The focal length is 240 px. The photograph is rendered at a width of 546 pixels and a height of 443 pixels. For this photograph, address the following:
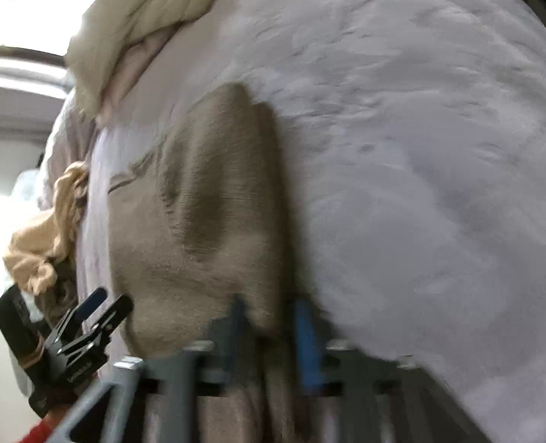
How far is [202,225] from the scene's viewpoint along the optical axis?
0.432 feet

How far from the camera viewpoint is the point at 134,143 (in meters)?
0.30

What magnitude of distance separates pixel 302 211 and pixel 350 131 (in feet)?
0.17

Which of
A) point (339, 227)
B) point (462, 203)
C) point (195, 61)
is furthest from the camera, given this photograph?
point (195, 61)

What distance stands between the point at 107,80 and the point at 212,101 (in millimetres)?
441

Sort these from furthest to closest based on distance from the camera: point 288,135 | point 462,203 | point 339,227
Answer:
1. point 288,135
2. point 339,227
3. point 462,203

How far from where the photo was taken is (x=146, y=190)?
0.20m

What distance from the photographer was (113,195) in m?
0.25

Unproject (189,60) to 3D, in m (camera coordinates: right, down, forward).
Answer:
(-0.105, -0.211, 0.237)

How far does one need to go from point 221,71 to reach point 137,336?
0.841ft

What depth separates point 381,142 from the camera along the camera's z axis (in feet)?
0.34

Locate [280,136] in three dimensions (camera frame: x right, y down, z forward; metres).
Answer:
(0.005, -0.054, 0.143)

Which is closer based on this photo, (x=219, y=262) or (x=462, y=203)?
(x=462, y=203)

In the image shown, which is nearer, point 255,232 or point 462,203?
point 462,203

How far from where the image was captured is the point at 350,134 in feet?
0.38

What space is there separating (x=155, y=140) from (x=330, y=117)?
22.3 cm

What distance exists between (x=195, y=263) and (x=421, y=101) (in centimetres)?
15.4

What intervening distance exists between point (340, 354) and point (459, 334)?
0.06m

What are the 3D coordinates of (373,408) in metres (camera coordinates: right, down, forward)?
(0.028, 0.050, 0.044)

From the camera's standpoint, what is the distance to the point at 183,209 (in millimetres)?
135

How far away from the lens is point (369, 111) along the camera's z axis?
0.11m

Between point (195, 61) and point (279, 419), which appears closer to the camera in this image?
point (279, 419)

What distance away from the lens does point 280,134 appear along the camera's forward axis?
0.14 meters
